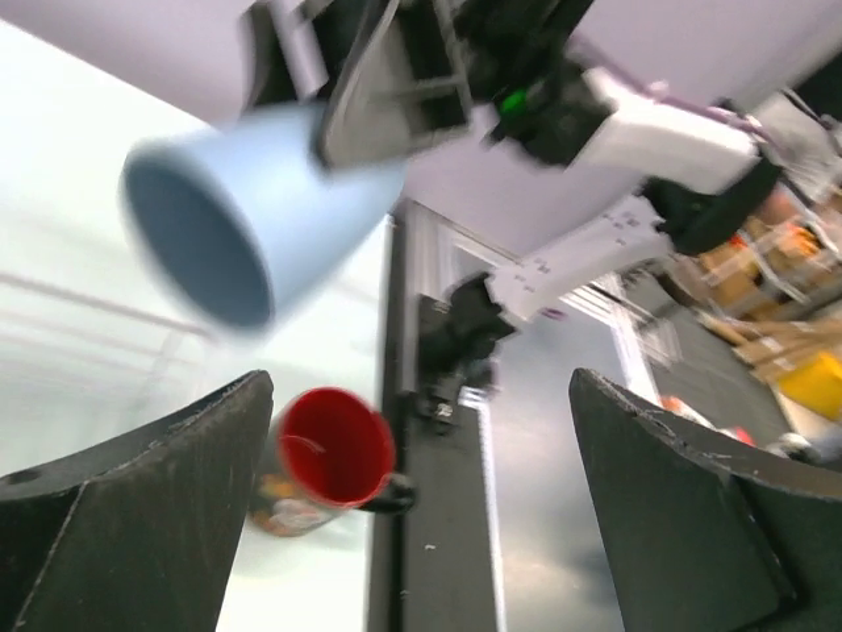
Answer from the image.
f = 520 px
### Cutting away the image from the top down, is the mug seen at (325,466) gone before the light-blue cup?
No

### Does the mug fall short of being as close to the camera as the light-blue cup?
Yes

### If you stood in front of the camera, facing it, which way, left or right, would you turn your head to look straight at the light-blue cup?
Right

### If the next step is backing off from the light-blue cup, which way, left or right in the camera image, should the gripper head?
Right

